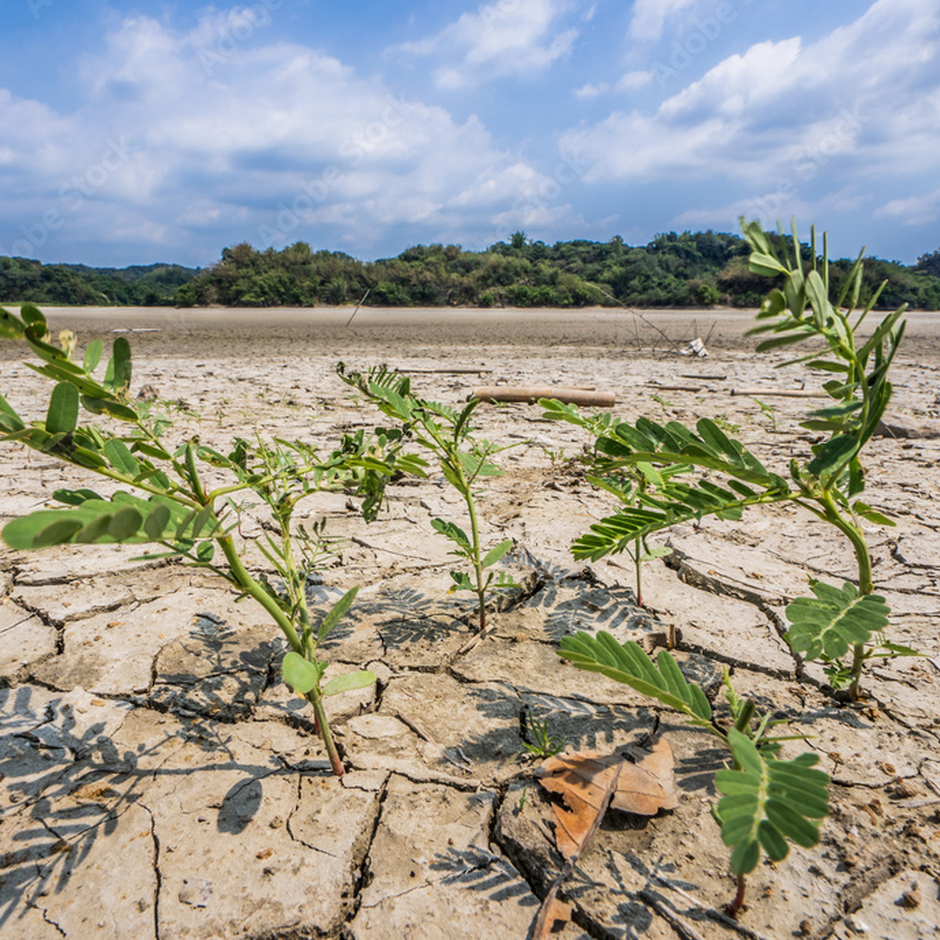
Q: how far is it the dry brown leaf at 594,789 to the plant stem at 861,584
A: approx 12.8 cm
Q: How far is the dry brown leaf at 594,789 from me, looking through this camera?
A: Depth: 28.0 cm.
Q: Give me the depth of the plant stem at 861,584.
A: The camera is 28.4 cm from the plant stem at 861,584.
